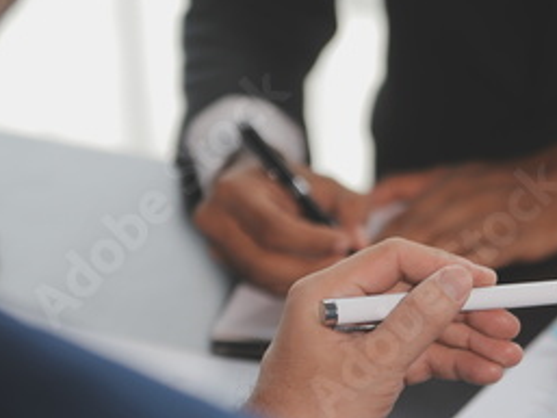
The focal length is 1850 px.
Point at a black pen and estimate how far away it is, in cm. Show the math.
Pixel: (285, 176)
Opposite edges: (241, 124), (330, 226)
Apparent size = sqrt((330 - 241)^2 + (226 - 124)^2) = 135 px
Actual size: about 8.6 cm
Distance from the camera = focal length * actual size / apparent size = 1850 * 8.6 / 135 = 117.9 cm
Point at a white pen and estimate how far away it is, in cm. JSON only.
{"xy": [475, 299], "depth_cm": 90.4}
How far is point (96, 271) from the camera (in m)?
1.14
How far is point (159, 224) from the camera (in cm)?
120.3
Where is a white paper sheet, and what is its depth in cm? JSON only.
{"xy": [551, 401], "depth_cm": 100.4}
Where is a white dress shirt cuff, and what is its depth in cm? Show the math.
Pixel: (226, 137)
Opposite edges: (185, 144), (298, 124)
Apparent size = sqrt((298 - 185)^2 + (144 - 124)^2) = 115 px
Actual size: about 7.7 cm
Distance from the camera = focal length * actual size / apparent size = 1850 * 7.7 / 115 = 123.9 cm
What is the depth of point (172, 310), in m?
1.10
